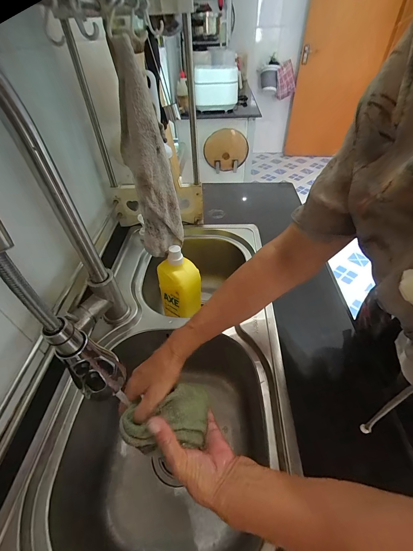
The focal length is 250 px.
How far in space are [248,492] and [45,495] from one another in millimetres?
265

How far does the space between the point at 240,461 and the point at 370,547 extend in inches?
5.40

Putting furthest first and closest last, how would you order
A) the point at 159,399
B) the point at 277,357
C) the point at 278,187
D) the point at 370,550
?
the point at 278,187 → the point at 277,357 → the point at 159,399 → the point at 370,550

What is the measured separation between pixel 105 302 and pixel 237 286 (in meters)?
0.241

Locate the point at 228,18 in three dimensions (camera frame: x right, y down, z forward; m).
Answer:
(0.181, -2.079, 2.013)

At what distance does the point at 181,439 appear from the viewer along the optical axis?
31.1 cm

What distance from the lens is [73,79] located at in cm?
62.4

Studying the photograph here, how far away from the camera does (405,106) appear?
0.622 feet

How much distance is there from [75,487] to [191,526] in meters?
0.205

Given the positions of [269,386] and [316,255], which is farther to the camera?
[269,386]

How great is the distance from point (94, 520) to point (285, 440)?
0.330 m

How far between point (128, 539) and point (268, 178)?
2.859 m

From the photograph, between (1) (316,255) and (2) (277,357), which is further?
(2) (277,357)

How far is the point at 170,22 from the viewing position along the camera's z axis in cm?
45.7

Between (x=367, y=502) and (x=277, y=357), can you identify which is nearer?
(x=367, y=502)

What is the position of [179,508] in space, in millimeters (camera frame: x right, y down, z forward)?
(-48, 412, 439)

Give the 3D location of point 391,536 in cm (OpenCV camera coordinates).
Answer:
(15.1, 21.2, 20.2)

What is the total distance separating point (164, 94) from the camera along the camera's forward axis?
54.7 cm

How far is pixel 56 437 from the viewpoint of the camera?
0.365 m

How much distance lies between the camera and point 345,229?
0.997 feet

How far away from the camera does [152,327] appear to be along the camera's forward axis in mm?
499

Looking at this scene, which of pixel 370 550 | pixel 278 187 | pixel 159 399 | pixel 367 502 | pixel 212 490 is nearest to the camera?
pixel 370 550

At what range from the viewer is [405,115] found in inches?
7.61
